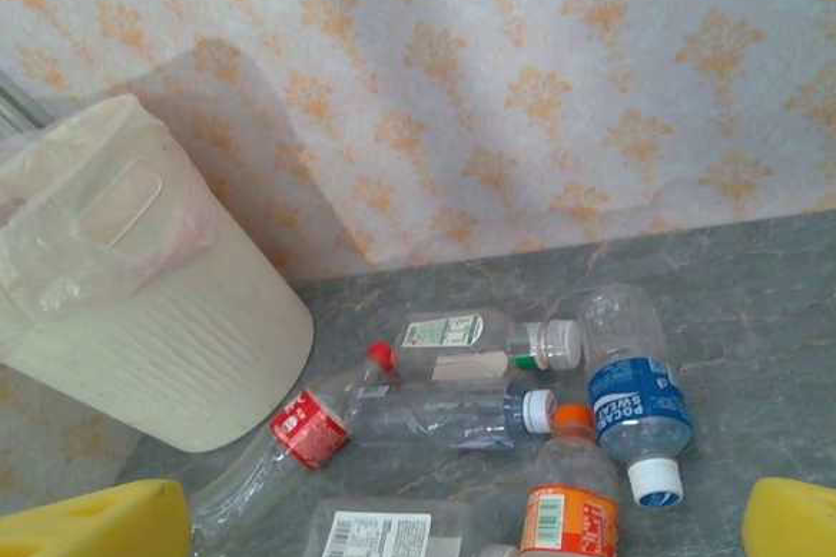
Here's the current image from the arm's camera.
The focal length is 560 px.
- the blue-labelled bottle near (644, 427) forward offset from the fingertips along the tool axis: 215mm
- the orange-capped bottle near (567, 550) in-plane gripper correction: Right: 61mm, down: 206mm
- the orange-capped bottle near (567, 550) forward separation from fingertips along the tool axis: 160mm
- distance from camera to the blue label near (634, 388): 367mm
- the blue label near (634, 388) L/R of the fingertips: Right
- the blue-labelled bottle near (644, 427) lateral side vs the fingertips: Right
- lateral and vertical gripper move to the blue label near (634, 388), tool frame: Right: 112mm, down: 144mm
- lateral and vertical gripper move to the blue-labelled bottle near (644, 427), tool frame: Right: 115mm, down: 159mm
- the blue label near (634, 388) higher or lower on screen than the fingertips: Higher
